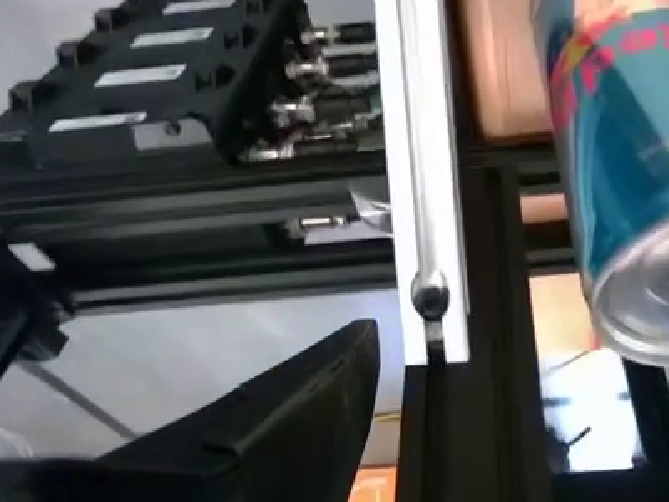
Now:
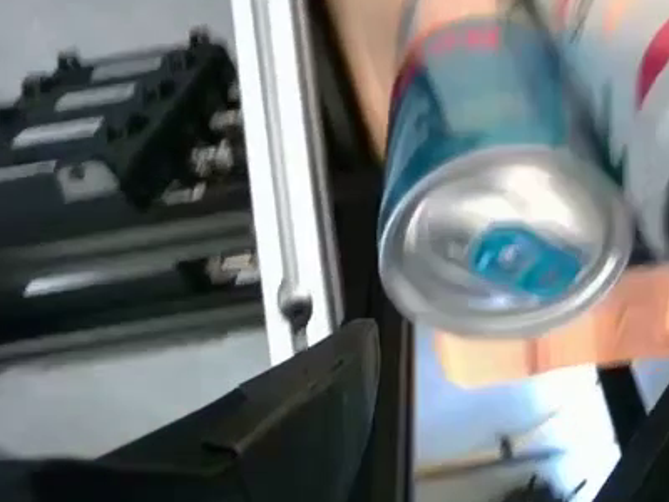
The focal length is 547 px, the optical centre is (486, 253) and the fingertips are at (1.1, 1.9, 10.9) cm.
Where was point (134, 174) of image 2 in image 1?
[225, 131]
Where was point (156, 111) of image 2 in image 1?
[241, 60]
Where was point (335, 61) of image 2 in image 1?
[453, 17]
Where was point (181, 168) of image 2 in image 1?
[263, 118]
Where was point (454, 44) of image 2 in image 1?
[650, 42]
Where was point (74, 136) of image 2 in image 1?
[157, 79]
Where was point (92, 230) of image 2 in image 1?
[189, 189]
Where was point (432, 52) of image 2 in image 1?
[621, 49]
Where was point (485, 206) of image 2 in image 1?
out of view
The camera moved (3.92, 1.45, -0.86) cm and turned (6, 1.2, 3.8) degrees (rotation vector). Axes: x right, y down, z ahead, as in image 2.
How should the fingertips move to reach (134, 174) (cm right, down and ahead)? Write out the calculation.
Match in image 1: (225, 131)
Lens distortion: small
Without the rotation = (225, 131) rotated by (-6, -1.2, -3.8) degrees = (210, 207)
Parallax in x = 210 - 134 = 76 px
Pixels from centre = 210 - 486 = -276 px
Depth = (focal length · move right - pixels from centre · move ahead) / parallax = (547 · 3.92 - (-276) · (-0.86)) / 76 = (2144.24 - 237.36) / 76 = 1906.88 / 76 = 25.1 cm
Right of the camera ≈ -16.4 cm
Down from the camera ≈ -3.6 cm
Offset = (right, down, depth) - fingertips = (-16.4, -3.6, 25.1) - (1.1, 1.9, 10.9) = (-17.5, -5.5, 14.2) cm
Between the fingers? no
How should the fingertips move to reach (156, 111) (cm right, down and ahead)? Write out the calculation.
Match in image 1: (241, 60)
Lens distortion: small
Without the rotation = (241, 60) rotated by (-6, -1.2, -3.8) degrees = (224, 137)
Parallax in x = 224 - 156 = 68 px
Pixels from centre = 224 - 486 = -262 px
Depth = (focal length · move right - pixels from centre · move ahead) / parallax = (547 · 3.92 - (-262) · (-0.86)) / 68 = (2144.24 - 225.32) / 68 = 1918.92 / 68 = 28.2 cm
Right of the camera ≈ -17.2 cm
Down from the camera ≈ -7.4 cm
Offset = (right, down, depth) - fingertips = (-17.2, -7.4, 28.2) - (1.1, 1.9, 10.9) = (-18.3, -9.3, 17.3) cm
Between the fingers? no
